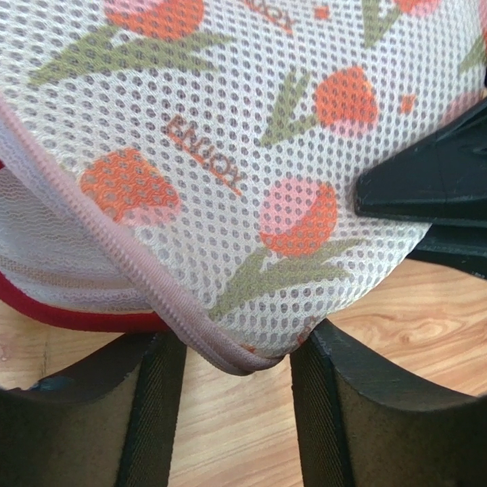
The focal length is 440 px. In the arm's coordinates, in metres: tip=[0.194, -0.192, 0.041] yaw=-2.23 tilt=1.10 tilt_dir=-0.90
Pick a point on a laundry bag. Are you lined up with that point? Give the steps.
Laundry bag: pixel (111, 149)
Going straight down, the gripper lands at: (237, 303)
Error right in the image: about -0.049 m
Error up in the image: about 0.031 m
Image right, in the arm's axes = (cos(yaw), sin(yaw)) = (cos(-2.23), sin(-2.23)) = (-0.612, -0.790)
Image up, in the arm's axes = (-sin(yaw), cos(yaw)) = (0.790, -0.612)
Move = error right * image right + error up * image up = -0.049 * (-0.612, -0.790) + 0.031 * (0.790, -0.612) = (0.054, 0.020) m
New position = tip + move = (0.194, -0.192) + (0.054, 0.020) = (0.248, -0.172) m
Distance to move = sqrt(0.054^2 + 0.020^2) = 0.058 m
Lined up (within 0.02 m)? 0.058 >= 0.02, so no
